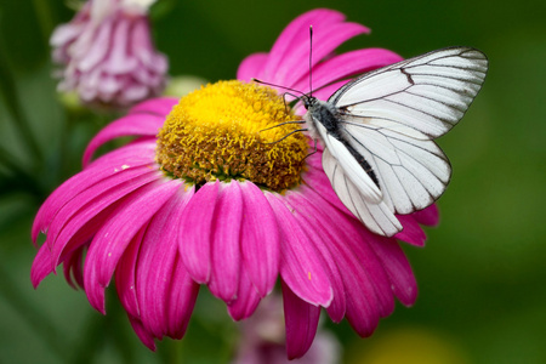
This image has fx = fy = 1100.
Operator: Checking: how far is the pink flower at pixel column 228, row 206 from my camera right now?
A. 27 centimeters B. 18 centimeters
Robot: B.
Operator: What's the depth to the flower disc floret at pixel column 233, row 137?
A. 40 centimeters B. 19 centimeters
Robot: B.
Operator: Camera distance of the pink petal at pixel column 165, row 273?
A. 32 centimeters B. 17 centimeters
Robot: B.
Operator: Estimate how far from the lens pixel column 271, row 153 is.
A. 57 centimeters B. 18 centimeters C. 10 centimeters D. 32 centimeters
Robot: B.
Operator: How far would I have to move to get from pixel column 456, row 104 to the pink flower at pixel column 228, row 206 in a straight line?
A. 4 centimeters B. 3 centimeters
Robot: A.
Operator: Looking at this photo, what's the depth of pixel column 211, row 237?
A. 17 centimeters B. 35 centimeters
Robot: A.
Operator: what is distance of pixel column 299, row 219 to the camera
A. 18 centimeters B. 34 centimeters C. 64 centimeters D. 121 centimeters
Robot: A.
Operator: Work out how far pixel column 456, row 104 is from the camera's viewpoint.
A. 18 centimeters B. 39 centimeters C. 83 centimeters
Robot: A.
